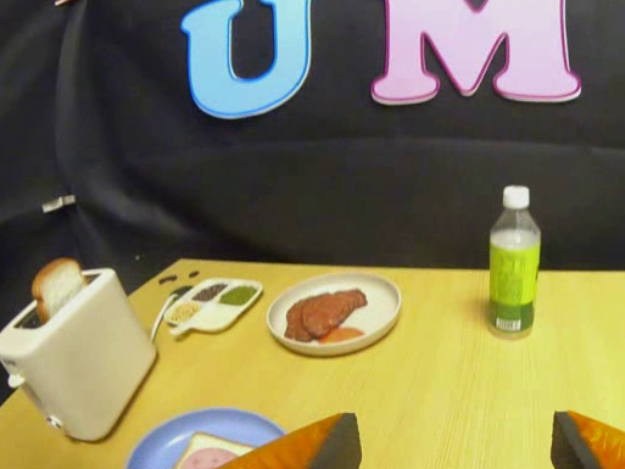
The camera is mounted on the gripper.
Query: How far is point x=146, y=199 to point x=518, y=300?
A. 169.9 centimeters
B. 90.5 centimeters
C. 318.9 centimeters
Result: B.
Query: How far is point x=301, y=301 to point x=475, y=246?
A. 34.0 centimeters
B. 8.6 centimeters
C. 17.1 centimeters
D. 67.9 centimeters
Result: A.
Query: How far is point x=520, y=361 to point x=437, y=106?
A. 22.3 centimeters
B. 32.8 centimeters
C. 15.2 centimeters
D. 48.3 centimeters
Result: D.
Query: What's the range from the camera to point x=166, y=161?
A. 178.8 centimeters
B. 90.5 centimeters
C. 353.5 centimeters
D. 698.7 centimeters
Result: B.
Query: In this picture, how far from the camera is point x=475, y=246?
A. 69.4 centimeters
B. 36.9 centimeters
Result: A.
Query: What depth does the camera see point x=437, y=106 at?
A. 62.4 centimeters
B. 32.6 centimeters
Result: A.
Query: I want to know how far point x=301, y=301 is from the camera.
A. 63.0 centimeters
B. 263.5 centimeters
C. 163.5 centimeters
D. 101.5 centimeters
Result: A.
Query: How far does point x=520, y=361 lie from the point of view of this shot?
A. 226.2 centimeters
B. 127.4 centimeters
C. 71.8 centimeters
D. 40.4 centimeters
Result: D.
